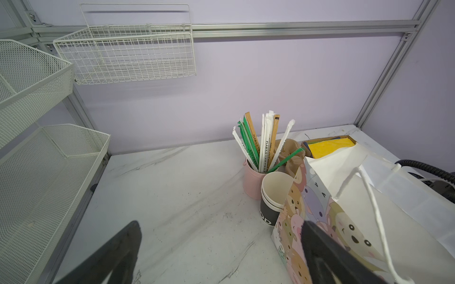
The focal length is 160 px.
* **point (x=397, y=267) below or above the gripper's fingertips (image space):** below
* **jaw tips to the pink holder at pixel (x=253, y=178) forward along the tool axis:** 29 cm
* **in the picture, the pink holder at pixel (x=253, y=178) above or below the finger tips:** above
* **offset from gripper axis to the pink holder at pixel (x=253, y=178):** right 8 cm / down 20 cm
